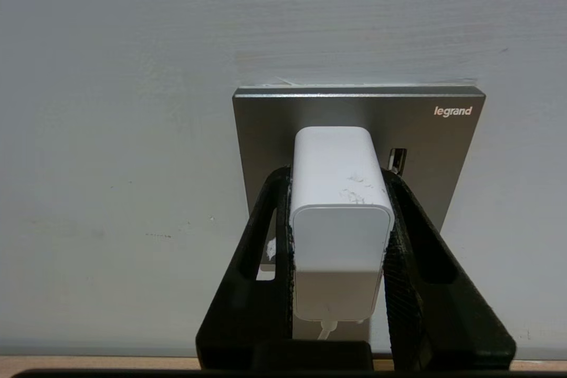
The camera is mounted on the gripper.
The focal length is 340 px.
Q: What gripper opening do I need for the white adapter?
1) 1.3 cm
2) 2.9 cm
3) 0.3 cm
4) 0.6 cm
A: 2
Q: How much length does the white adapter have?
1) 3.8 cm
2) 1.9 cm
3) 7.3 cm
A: 3
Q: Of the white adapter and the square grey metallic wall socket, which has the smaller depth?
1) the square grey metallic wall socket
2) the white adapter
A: 2
